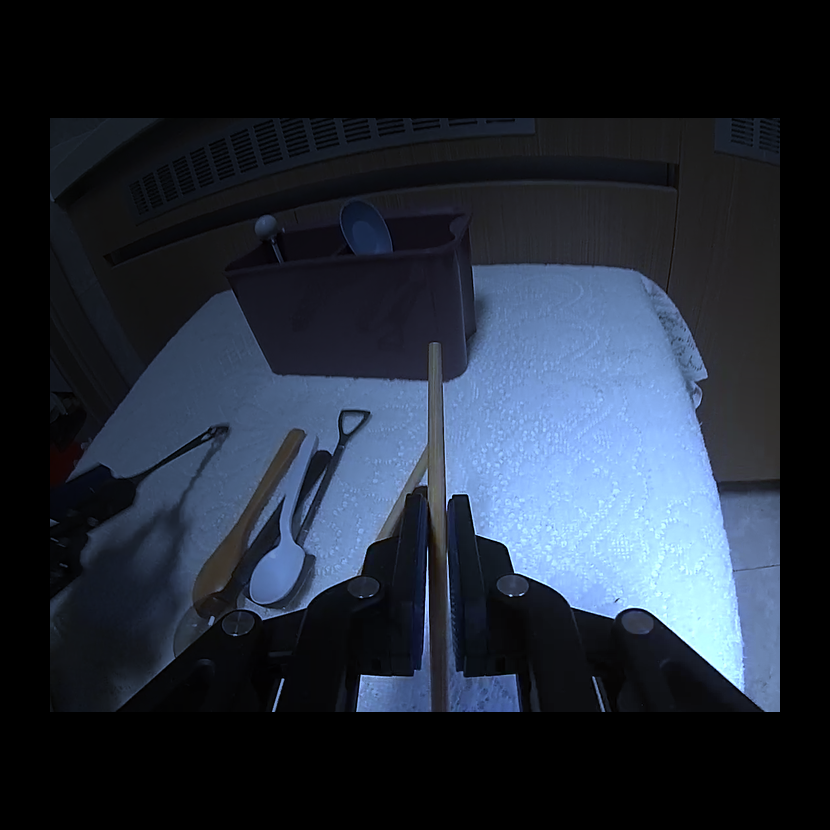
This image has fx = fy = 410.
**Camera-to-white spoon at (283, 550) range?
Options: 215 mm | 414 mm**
215 mm

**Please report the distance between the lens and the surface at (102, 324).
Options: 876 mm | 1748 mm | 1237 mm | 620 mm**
620 mm

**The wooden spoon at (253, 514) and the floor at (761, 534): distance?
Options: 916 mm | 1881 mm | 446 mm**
916 mm

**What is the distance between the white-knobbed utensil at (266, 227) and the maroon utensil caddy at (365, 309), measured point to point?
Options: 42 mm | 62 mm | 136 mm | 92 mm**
136 mm

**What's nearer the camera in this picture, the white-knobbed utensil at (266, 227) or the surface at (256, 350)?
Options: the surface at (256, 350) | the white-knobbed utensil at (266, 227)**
the white-knobbed utensil at (266, 227)

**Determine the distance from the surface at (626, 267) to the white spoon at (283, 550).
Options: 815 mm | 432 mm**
432 mm

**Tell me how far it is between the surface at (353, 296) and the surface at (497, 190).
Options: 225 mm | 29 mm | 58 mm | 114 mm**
225 mm

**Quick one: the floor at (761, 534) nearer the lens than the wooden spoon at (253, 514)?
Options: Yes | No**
No

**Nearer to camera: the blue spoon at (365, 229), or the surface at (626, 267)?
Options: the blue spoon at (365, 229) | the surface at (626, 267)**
the blue spoon at (365, 229)

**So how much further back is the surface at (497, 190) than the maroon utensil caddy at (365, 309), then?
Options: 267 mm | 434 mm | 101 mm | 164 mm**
101 mm

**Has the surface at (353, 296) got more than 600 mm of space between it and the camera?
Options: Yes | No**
No

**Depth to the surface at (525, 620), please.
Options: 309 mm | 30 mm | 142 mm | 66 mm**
66 mm

